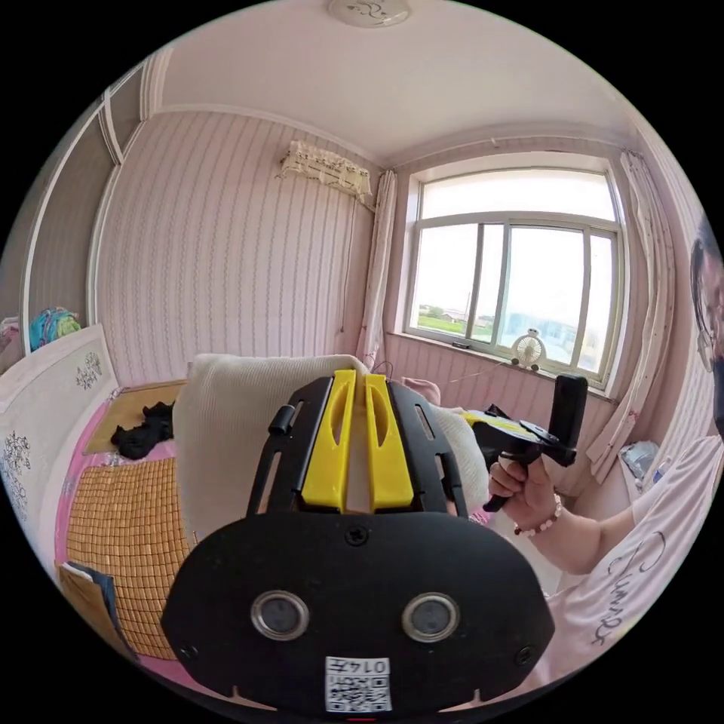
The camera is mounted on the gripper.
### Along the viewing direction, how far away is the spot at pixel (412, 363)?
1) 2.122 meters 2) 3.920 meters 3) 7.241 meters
1)

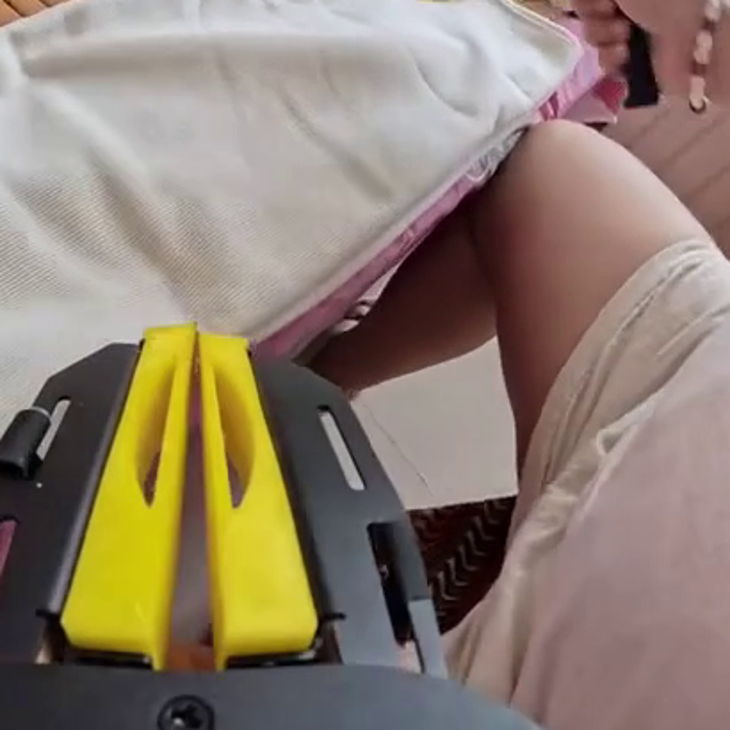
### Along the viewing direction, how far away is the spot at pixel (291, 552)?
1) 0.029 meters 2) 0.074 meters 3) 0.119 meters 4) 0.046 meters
2)

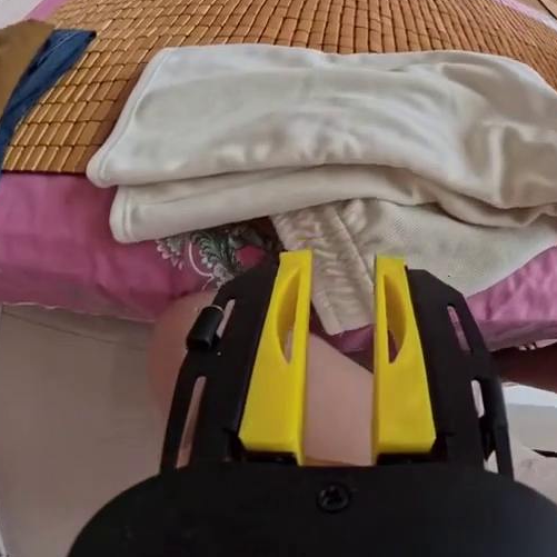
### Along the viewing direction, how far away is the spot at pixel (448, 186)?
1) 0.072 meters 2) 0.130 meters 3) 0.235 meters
3)

